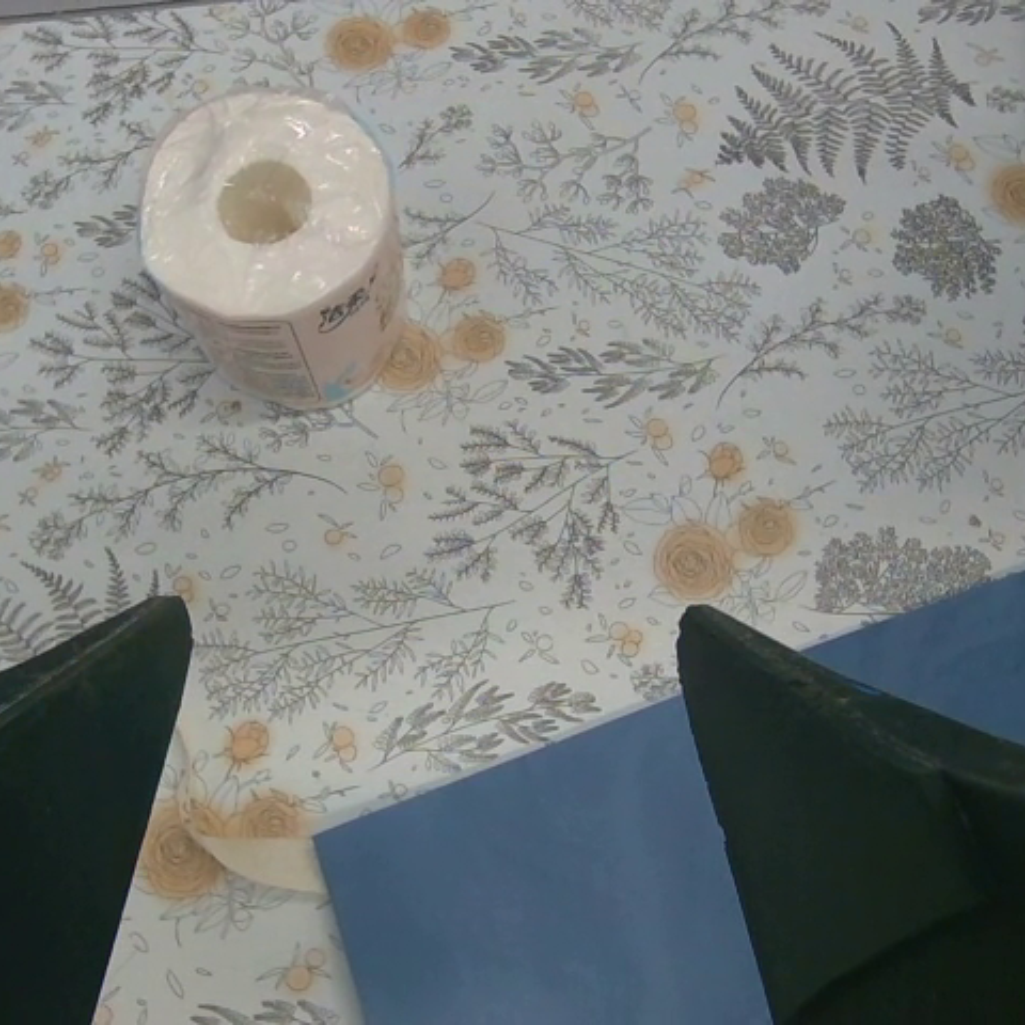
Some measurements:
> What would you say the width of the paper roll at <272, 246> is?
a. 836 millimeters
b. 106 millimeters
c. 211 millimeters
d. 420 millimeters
b
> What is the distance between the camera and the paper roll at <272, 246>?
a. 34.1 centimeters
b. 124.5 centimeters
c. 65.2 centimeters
a
